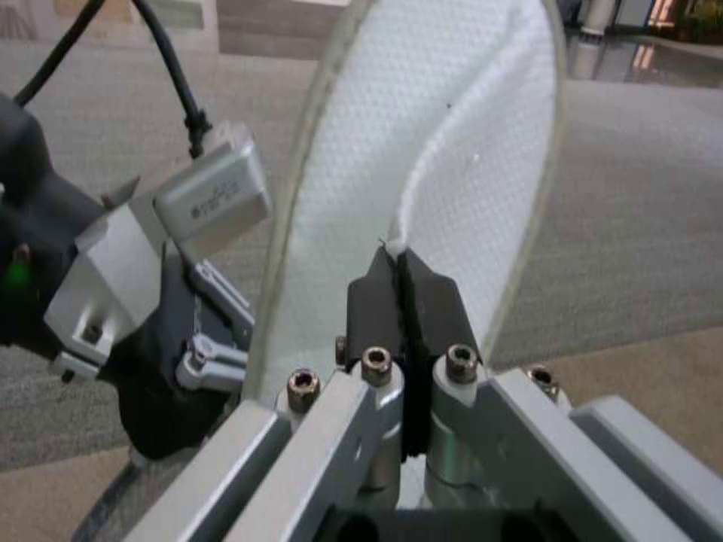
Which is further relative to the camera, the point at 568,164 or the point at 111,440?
the point at 568,164

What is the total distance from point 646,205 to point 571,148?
0.420 metres

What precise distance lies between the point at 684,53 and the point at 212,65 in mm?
5044

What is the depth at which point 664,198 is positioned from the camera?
134.9 centimetres

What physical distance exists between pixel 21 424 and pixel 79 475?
126 millimetres

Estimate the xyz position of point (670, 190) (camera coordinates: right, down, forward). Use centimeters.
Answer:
(121.6, -22.9, 141.5)

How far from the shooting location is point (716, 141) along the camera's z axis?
6.506 ft

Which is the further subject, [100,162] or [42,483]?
[100,162]

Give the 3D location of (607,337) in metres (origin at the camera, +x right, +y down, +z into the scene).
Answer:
(0.535, 0.114, 0.785)

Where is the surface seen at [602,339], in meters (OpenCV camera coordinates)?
(0.520, 0.115, 0.780)

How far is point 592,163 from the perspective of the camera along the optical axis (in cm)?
154.6

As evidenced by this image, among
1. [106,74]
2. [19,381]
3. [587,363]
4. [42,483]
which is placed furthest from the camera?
[106,74]

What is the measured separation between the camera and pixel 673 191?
1406 mm

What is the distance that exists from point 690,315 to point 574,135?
44.38 inches

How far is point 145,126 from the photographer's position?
1.198 meters

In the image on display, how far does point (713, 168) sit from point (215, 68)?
2.315 metres

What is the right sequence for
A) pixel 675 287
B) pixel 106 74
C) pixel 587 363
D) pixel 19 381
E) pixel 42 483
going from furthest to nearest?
pixel 106 74 → pixel 675 287 → pixel 587 363 → pixel 19 381 → pixel 42 483

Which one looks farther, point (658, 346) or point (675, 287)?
point (675, 287)

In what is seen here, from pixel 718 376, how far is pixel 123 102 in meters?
1.797

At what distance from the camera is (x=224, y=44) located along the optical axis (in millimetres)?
1900

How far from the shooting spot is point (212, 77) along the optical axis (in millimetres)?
1596

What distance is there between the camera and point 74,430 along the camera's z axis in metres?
0.507

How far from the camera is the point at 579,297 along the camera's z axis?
875 millimetres
